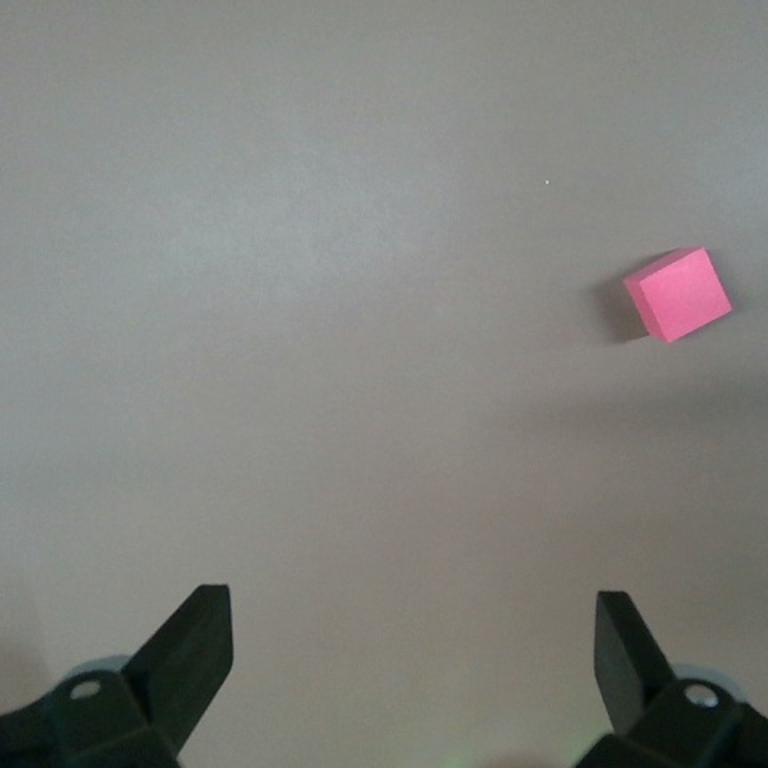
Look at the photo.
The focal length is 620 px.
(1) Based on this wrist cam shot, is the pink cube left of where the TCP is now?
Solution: No.
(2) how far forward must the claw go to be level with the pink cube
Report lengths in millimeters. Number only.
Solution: 362
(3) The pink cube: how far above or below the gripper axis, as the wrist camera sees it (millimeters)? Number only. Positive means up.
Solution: 113
